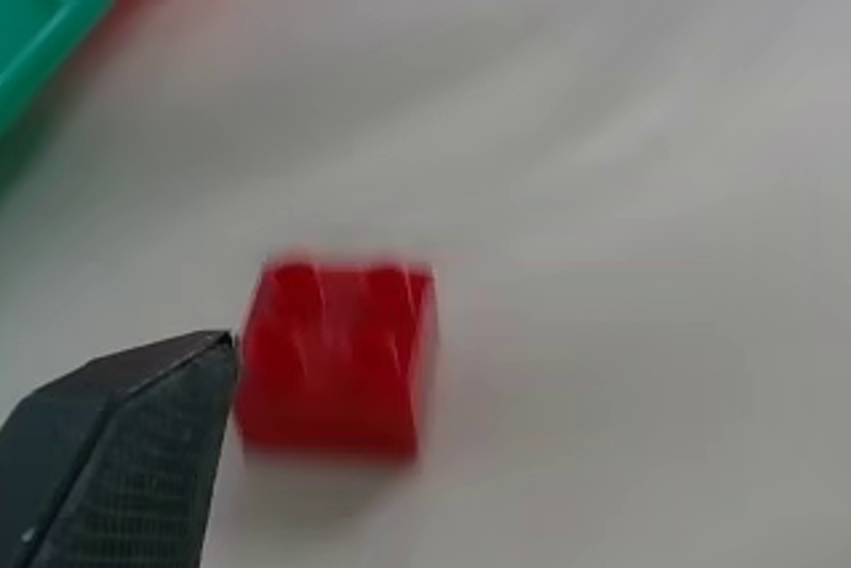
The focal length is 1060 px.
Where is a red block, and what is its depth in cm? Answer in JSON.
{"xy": [340, 358], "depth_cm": 17.7}
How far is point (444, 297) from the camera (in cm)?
21.0
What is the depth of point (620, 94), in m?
0.254
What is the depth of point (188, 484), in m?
0.086
